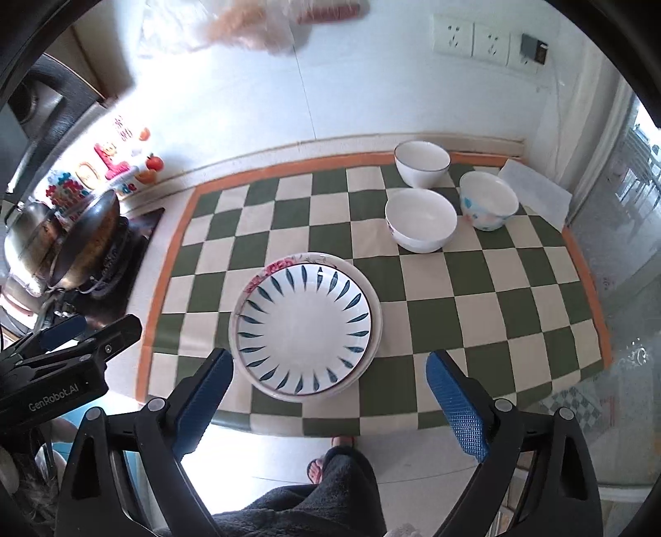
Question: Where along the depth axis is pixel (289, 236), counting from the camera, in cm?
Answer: 45.5cm

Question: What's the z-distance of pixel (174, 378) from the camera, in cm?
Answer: 34.9cm

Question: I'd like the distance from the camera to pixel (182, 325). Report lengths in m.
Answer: 0.396m

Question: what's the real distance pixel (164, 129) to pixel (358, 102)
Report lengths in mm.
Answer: 462mm

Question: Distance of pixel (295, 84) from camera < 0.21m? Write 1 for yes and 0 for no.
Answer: 0

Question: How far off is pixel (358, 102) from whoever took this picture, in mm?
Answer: 441mm

